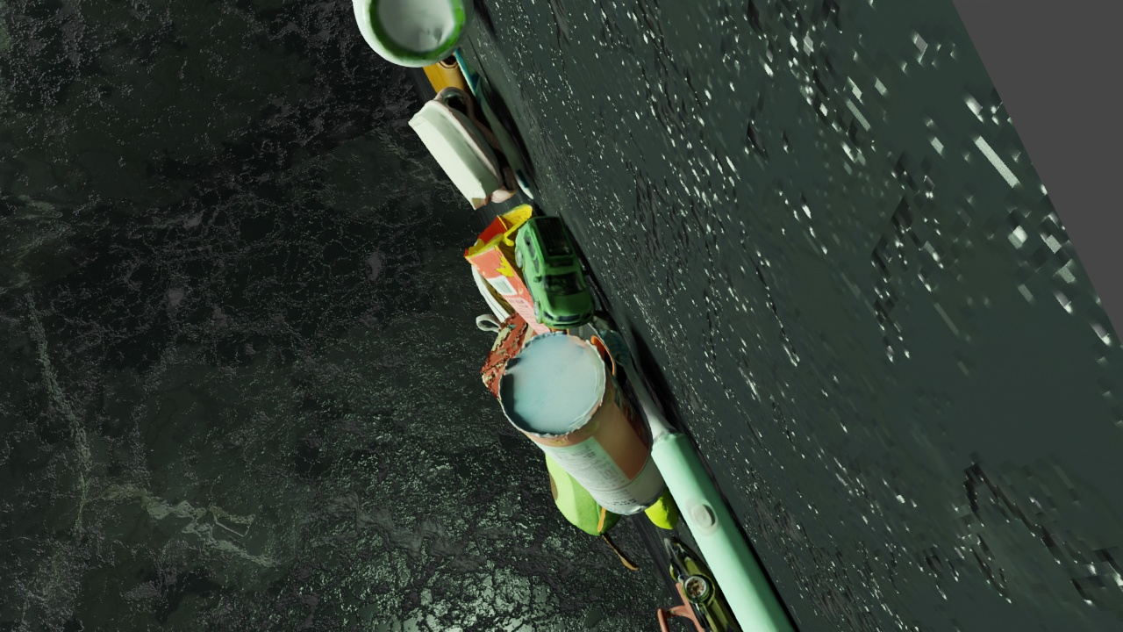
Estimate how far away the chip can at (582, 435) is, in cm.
57.2
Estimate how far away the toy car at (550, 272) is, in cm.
57.7
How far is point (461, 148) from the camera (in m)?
0.683
